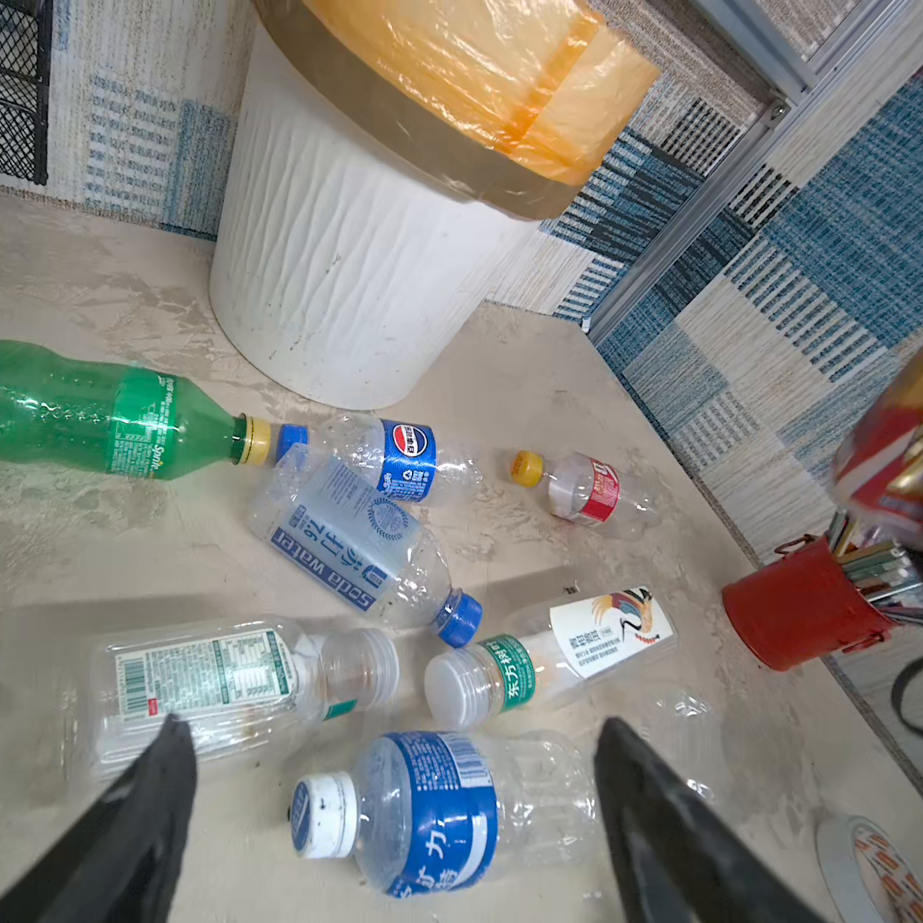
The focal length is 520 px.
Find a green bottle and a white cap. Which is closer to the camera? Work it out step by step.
Green bottle: pixel (113, 418), depth ≈ 28.3 cm
White cap: pixel (324, 802), depth ≈ 22.8 cm
Comparison: 22.8 < 28.3
Closer to the camera: white cap
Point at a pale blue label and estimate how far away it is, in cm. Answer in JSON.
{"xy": [411, 453], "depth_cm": 37.7}
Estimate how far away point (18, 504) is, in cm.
28.5
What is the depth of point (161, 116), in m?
0.447
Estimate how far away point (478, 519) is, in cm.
45.6
